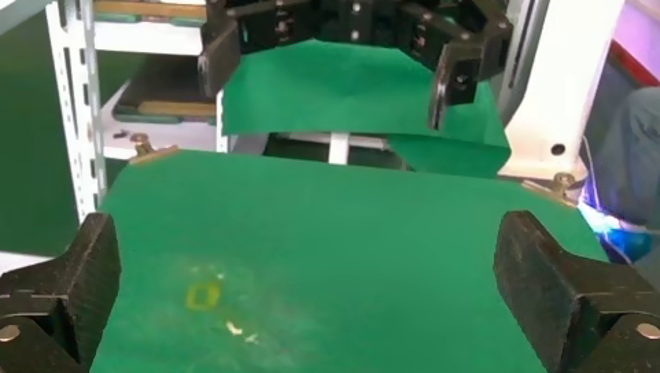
What's the distance to the white metal shelving rack @ (x=77, y=61) from the camera position?
(1) 12 inches (2) 24 inches
(2)
Distance, the spot at (x=431, y=259) to the white metal shelving rack @ (x=77, y=61)?
(1) 11 inches (2) 8 inches (3) 17 inches
(3)
Am I right that the spot at (x=431, y=259) is closer to the camera than the spot at (x=350, y=89), or not?
(1) Yes (2) No
(1)
Looking at this photo, what's the depth of the spot at (x=303, y=224)?
(1) 58 inches (2) 127 inches (3) 27 inches
(3)
